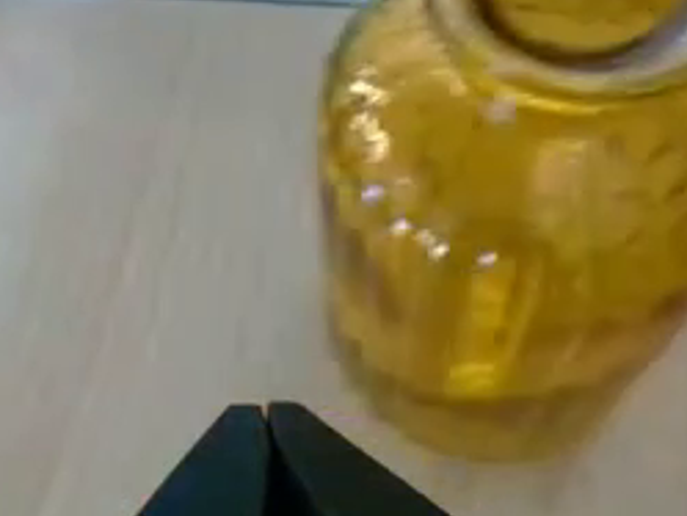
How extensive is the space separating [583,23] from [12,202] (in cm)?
14.4

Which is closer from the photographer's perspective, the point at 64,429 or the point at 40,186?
the point at 64,429

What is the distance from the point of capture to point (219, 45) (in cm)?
22.8

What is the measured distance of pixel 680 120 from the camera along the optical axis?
0.12m

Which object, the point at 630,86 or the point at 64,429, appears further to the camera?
the point at 64,429

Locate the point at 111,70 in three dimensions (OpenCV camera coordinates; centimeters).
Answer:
(-6.0, -4.9, 22.6)

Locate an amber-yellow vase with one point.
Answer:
(547, 202)

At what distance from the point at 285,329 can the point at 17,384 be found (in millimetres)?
60

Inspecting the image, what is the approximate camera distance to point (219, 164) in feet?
0.69

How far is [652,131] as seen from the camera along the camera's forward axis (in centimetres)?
11.7

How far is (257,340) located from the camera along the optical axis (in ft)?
0.62

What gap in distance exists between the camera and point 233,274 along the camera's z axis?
0.20 m

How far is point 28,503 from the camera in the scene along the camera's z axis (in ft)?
0.57

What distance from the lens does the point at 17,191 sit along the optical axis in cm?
21.0

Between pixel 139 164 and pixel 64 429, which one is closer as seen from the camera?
pixel 64 429

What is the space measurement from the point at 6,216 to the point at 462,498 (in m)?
0.12

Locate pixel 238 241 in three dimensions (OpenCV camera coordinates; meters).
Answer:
(-0.024, -0.004, 0.201)
